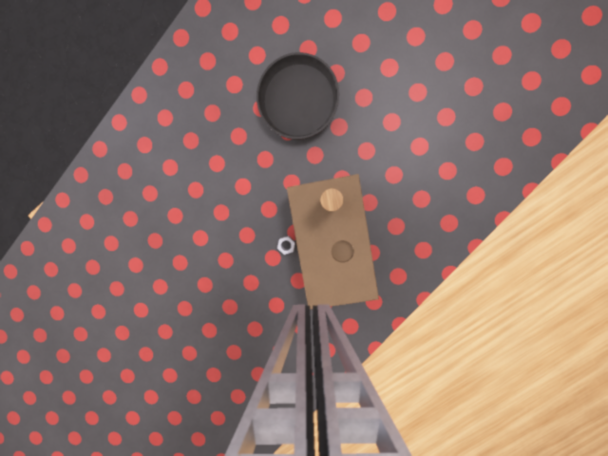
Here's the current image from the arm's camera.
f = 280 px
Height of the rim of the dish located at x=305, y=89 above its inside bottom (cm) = 0.9
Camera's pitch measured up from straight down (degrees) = 7
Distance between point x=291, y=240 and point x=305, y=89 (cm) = 11.9
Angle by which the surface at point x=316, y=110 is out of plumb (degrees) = 90
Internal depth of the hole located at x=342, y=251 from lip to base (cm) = 0.4
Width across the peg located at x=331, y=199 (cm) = 1.2
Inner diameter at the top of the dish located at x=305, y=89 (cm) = 6.0
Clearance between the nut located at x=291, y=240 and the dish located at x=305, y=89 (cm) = 7.6
